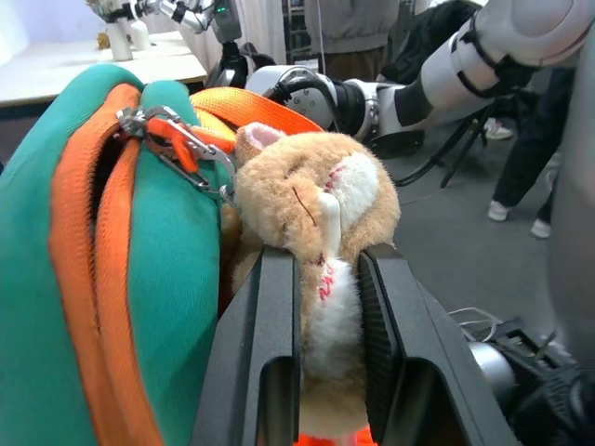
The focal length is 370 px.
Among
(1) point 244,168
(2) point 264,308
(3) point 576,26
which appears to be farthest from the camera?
(3) point 576,26

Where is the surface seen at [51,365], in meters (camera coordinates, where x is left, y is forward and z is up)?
(0.056, 0.082, -0.032)

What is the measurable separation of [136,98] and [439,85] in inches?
11.20

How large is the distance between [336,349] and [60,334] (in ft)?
0.204

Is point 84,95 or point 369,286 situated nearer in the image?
point 369,286

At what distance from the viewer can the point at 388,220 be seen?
0.320 ft

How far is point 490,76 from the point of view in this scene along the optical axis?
29.5 cm

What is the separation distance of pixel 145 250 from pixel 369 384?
0.189 feet

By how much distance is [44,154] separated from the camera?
92 millimetres

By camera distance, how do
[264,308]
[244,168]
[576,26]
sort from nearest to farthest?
[264,308] → [244,168] → [576,26]

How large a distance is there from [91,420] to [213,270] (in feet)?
0.140

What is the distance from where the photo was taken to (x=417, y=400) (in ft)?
0.214

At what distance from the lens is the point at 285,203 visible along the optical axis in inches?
3.55

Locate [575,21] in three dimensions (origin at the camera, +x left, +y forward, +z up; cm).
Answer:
(-18.3, 23.8, 13.4)

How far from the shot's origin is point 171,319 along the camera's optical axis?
3.11 inches

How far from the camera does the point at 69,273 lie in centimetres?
8.1

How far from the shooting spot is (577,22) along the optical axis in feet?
0.779

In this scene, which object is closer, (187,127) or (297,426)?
(297,426)

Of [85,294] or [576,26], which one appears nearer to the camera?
[85,294]

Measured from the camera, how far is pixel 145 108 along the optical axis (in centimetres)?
10.4

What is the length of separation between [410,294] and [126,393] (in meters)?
0.062

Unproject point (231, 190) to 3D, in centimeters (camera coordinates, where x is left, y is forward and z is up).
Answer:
(1.8, 9.9, 0.9)

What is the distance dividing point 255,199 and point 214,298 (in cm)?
2.6
